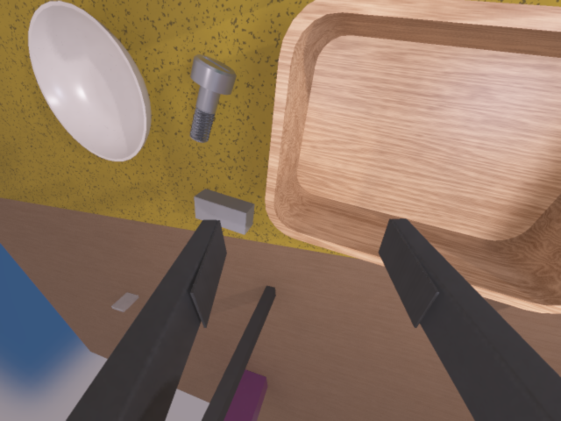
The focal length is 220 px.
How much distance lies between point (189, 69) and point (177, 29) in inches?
1.31

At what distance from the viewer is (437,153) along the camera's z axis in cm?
19.4

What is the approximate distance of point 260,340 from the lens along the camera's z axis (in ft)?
7.280

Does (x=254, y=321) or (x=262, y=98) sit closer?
(x=262, y=98)

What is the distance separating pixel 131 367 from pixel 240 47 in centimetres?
24.0

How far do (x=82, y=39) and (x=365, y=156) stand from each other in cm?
32.0

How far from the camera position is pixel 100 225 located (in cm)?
212.8

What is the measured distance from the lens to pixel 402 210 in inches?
8.97

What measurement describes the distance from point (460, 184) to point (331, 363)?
231.4 cm

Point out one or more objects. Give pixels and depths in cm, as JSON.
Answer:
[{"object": "bowl", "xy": [89, 81], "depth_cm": 27.0}, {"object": "block", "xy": [224, 210], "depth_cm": 27.4}, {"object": "bin", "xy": [425, 136], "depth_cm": 19.1}, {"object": "bolt", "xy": [208, 94], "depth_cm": 20.7}]

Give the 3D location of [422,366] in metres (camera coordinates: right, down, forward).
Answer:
(1.047, 1.151, 1.664)

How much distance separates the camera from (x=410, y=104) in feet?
0.602

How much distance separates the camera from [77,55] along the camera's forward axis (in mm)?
253

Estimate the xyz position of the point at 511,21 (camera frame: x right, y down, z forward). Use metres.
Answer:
(0.100, -0.082, 0.097)

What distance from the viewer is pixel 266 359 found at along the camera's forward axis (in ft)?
7.767

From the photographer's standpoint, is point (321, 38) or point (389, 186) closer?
point (321, 38)

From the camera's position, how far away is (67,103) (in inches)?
10.79

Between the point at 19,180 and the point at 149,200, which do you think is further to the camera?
the point at 19,180
